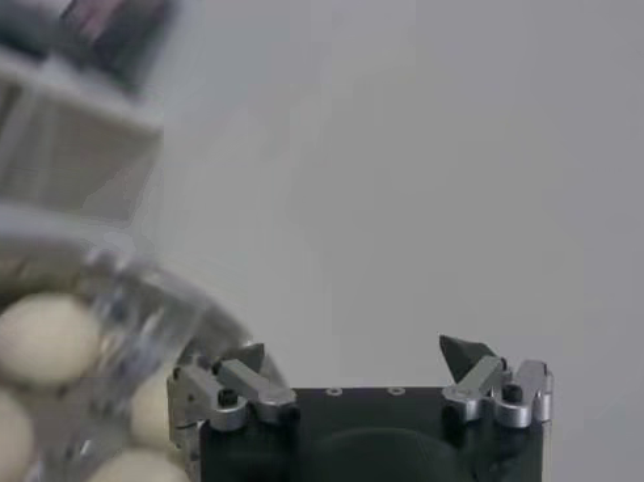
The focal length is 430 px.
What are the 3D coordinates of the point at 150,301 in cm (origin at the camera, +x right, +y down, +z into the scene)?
(-16.4, 5.8, 41.6)

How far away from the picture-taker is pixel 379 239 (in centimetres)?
58.1

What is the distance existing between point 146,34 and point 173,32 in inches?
2.34

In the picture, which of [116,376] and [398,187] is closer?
[116,376]

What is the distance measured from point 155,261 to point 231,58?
41.3 centimetres

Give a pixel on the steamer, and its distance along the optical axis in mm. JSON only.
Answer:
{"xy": [72, 414], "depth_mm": 323}

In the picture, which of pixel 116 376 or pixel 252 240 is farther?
pixel 252 240

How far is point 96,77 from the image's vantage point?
89.5 cm

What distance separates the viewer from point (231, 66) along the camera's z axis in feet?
2.67

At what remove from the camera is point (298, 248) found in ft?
2.16

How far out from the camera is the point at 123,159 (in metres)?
0.95

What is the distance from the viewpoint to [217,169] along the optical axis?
2.594 feet

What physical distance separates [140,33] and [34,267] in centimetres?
76.1

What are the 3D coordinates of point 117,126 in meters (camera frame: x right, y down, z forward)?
(-0.419, -0.234, 0.898)

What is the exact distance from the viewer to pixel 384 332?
556 mm

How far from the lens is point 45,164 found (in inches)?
32.72

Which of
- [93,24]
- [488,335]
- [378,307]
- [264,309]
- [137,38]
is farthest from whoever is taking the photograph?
[93,24]

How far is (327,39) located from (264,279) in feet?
1.29
